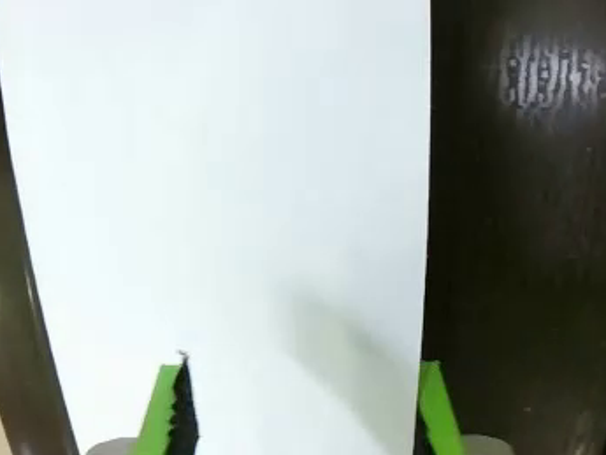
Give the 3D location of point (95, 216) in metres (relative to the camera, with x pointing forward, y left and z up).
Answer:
(0.242, 0.082, 0.004)

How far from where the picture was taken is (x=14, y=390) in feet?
0.959

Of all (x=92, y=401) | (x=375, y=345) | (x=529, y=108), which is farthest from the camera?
(x=92, y=401)

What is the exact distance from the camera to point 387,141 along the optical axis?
175 mm

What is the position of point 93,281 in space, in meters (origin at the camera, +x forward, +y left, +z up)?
(0.256, 0.087, -0.023)

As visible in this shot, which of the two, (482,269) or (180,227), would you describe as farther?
(180,227)

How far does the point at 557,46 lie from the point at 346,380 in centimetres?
12.5

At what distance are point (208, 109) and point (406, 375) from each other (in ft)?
0.347

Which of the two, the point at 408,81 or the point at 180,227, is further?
the point at 180,227

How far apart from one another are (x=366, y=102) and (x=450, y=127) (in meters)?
0.025

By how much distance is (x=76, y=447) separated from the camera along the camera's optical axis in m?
0.312

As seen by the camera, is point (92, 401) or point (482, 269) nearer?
point (482, 269)

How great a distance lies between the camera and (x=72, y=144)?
23.6 centimetres

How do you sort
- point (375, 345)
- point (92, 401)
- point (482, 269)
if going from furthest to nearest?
1. point (92, 401)
2. point (375, 345)
3. point (482, 269)

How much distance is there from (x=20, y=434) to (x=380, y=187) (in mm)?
242

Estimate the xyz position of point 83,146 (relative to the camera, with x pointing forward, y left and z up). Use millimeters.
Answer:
(233, 84, 31)

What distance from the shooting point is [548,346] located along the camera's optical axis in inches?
6.73

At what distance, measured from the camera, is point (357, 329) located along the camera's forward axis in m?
0.200

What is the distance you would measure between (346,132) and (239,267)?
0.210 ft

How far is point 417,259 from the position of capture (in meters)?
0.182

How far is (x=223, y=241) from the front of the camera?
21.4 centimetres

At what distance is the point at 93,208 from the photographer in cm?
24.2

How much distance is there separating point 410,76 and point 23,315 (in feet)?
0.709
